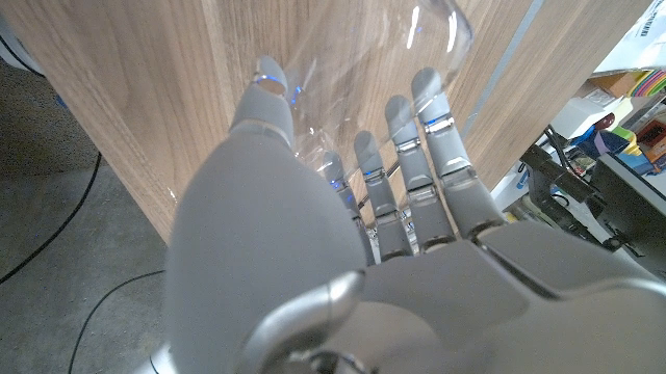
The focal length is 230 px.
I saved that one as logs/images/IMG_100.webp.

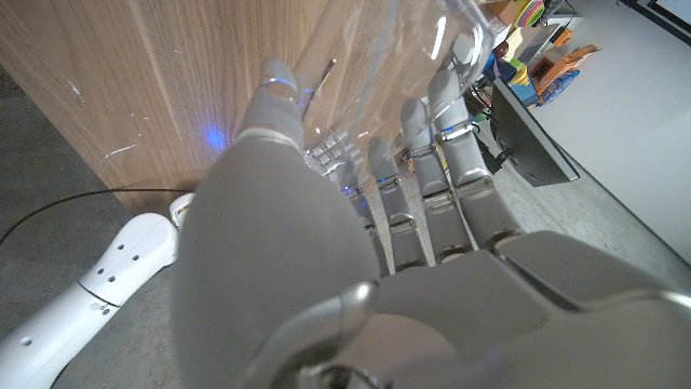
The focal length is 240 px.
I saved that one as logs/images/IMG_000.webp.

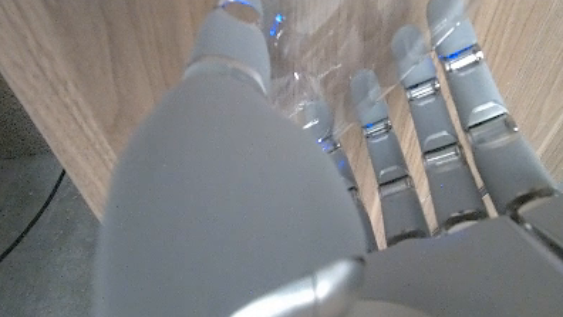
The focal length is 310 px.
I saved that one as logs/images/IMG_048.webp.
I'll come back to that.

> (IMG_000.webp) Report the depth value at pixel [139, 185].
~37.6 cm
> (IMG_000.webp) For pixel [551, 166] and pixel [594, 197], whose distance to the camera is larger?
Pixel [594, 197]
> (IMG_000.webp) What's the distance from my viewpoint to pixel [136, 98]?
~28.5 cm
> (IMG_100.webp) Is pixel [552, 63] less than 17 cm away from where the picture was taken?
No
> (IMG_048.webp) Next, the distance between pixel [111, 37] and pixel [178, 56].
~2.9 cm
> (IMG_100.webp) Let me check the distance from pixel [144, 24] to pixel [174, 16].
~2.0 cm
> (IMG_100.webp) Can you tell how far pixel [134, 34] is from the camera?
~16.0 cm
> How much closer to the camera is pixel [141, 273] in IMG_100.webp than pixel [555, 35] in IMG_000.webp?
70.9 cm
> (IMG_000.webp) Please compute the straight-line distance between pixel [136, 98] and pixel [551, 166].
~102.3 cm
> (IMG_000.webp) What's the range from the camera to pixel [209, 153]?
~40.9 cm
